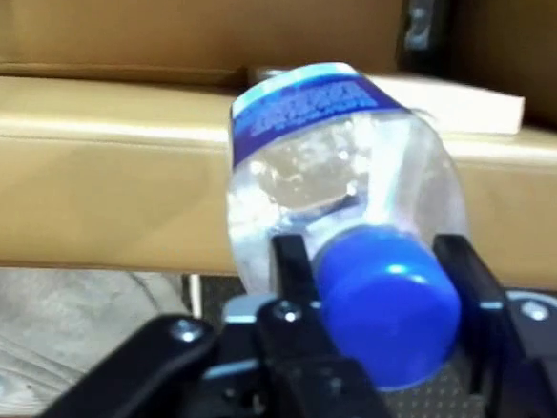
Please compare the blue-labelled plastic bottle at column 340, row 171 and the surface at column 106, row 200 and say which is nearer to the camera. blue-labelled plastic bottle at column 340, row 171
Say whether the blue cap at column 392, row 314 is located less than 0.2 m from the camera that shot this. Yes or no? Yes
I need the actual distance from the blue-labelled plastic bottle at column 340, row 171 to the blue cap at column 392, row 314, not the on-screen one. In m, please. 0.05
